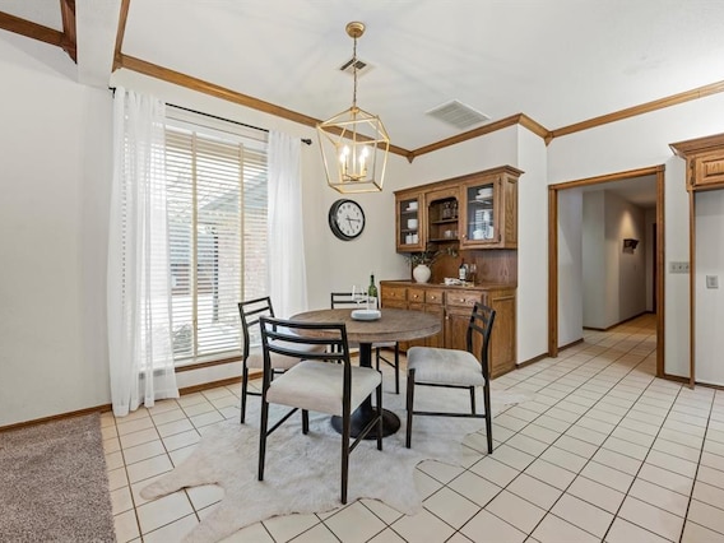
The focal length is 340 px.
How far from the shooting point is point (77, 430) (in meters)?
2.41

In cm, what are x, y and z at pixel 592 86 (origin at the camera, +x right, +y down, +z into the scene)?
(213, -172, 320)

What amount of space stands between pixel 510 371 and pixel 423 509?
8.04ft

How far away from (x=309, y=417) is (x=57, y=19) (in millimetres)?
3378

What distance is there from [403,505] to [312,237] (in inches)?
111

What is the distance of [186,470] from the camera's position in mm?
1969

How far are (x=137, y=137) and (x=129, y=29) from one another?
0.73 metres

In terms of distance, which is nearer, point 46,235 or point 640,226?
point 46,235

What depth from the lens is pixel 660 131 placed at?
3.48 m

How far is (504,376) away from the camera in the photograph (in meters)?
3.61

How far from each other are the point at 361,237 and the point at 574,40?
2.77m

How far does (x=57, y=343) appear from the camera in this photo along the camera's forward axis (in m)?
2.55

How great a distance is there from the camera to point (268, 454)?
214 centimetres

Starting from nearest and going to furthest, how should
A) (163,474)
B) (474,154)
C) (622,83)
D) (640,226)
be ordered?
(163,474) → (622,83) → (474,154) → (640,226)

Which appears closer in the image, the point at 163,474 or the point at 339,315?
the point at 163,474

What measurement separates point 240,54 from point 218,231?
1.51 meters

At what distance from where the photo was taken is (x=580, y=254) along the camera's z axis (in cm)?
518

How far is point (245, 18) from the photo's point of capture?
2323mm

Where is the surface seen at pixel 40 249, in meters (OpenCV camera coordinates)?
(-2.33, -0.16, 2.48)

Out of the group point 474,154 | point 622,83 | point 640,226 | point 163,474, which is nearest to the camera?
point 163,474

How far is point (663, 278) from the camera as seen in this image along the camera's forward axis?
11.6ft

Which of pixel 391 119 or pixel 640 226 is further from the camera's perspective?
pixel 640 226

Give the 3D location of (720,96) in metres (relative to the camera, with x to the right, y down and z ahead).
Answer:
(3.29, -1.61, 3.17)
